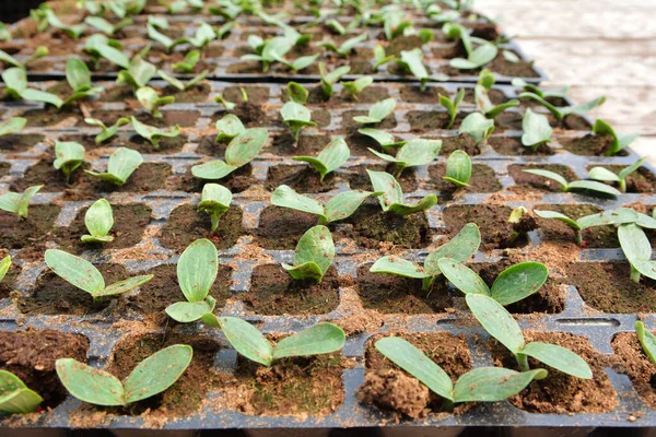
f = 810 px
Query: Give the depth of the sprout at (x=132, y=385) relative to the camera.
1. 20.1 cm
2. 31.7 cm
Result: 2
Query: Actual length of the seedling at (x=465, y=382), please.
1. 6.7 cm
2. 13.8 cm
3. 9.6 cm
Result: 1
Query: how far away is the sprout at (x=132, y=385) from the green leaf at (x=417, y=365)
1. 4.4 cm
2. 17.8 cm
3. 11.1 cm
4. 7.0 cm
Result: 3
